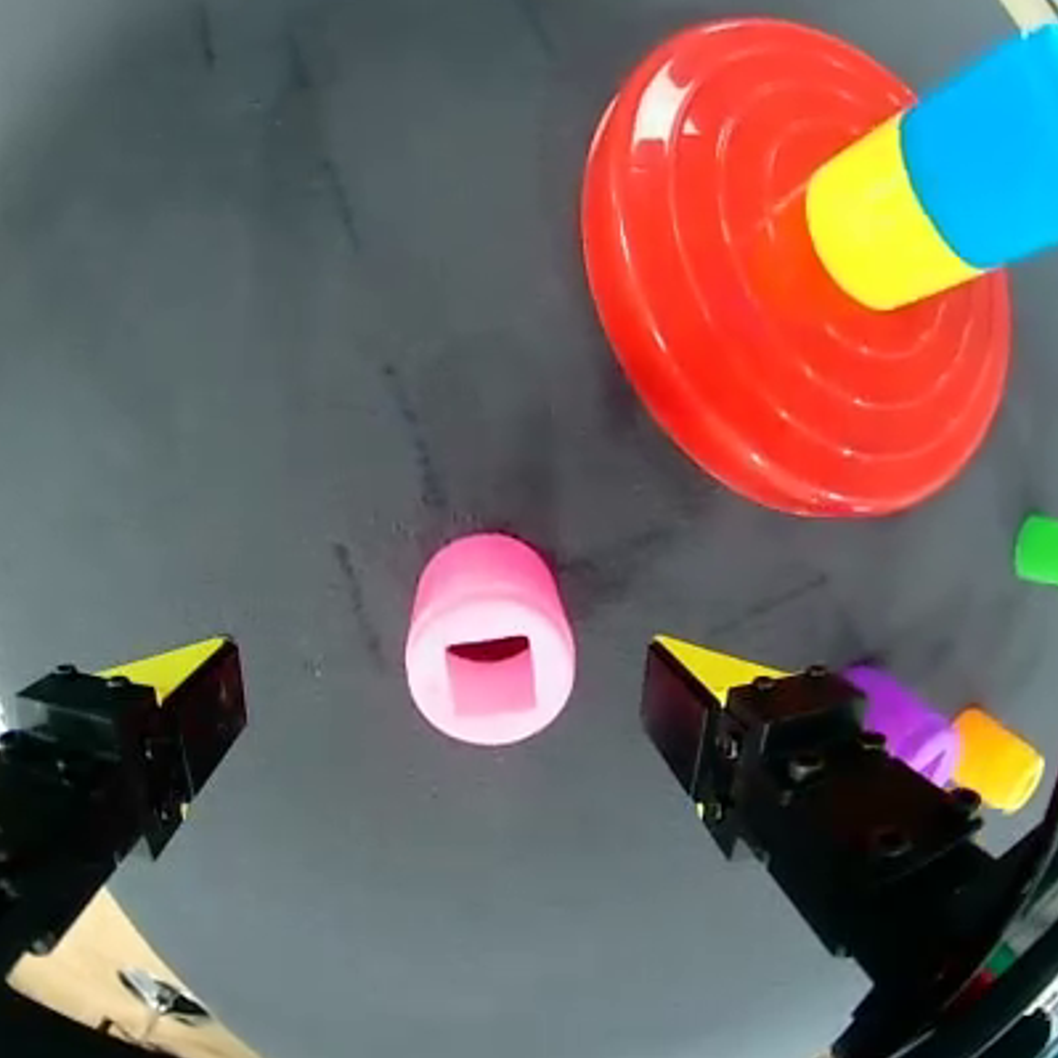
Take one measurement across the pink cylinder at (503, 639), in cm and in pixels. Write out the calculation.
Physical size ≈ 3.1 cm
Edge pixels: (409, 639), (571, 639)
Size in pixels = 571 − 409 = 162 px
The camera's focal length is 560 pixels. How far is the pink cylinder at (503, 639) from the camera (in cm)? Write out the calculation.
Depth = focal length × physical size / size in pixels = 560 × 3.1 / 162 = 10.7 cm
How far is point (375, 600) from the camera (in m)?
0.159
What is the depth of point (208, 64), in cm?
15.3
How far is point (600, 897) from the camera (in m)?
0.162
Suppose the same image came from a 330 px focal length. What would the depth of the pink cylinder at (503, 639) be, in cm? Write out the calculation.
Depth = focal length × physical size / size in pixels = 330 × 3.1 / 162 = 6.3 cm
